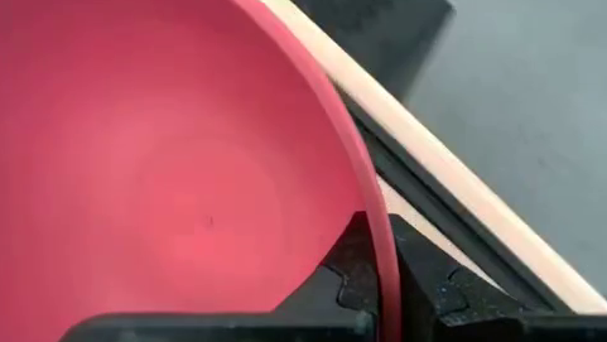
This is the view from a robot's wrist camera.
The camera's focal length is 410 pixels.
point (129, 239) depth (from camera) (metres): 0.156
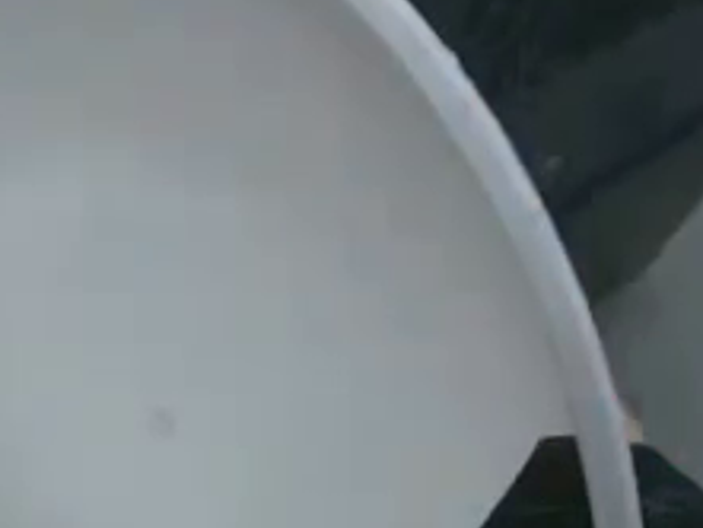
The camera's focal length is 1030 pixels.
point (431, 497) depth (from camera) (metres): 0.126
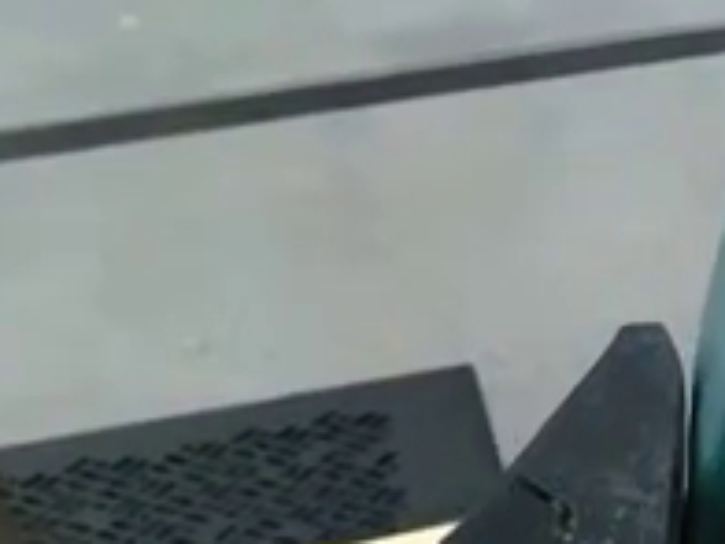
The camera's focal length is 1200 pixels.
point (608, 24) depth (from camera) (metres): 1.950
